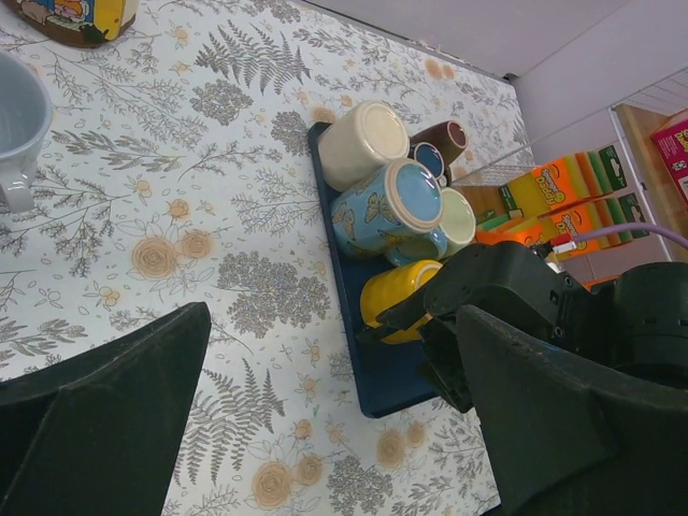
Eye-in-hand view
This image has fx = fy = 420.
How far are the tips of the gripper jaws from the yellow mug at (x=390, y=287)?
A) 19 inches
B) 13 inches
B
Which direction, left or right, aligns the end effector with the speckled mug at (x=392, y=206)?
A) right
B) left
A
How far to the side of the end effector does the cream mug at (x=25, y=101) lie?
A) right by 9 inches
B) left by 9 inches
B
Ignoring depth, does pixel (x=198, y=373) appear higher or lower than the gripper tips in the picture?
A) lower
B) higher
A
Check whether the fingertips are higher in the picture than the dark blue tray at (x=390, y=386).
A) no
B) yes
B
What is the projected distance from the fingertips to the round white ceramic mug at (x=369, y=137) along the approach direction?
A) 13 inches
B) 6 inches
A
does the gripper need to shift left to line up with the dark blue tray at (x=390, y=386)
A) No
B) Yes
A
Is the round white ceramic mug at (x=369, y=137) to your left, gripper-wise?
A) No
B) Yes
A
